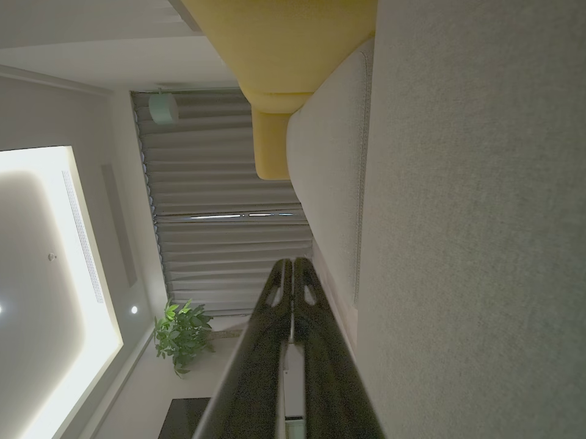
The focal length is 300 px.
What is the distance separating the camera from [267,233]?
3943 millimetres

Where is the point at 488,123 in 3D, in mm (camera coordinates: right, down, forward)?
(104, -51, 163)

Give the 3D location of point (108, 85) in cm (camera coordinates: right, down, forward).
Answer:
(-180.4, -131.2, 298.9)

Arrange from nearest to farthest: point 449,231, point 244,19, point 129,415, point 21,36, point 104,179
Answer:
1. point 449,231
2. point 244,19
3. point 21,36
4. point 129,415
5. point 104,179

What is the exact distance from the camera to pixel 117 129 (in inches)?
137.35

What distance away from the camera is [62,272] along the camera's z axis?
8.628 feet

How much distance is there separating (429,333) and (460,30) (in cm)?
20.1

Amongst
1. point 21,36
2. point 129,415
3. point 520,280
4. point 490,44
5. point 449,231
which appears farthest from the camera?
point 129,415

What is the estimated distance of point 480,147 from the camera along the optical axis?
0.169 meters

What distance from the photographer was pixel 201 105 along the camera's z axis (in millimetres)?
3515

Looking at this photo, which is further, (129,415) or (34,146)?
(129,415)

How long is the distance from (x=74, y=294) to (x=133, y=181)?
148.3 cm

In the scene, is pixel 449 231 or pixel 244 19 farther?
pixel 244 19

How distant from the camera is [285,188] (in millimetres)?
3787

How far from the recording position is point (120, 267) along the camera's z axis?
3494mm

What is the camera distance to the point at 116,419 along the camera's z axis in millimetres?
2629

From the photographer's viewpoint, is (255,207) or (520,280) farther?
(255,207)

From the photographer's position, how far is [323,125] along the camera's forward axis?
790mm

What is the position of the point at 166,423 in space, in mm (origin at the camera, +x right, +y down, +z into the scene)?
(-1155, 1866, 2562)

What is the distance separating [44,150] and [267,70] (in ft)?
8.050

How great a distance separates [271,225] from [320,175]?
3117 mm

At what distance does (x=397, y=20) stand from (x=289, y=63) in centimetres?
61.0

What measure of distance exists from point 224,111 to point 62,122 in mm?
1582
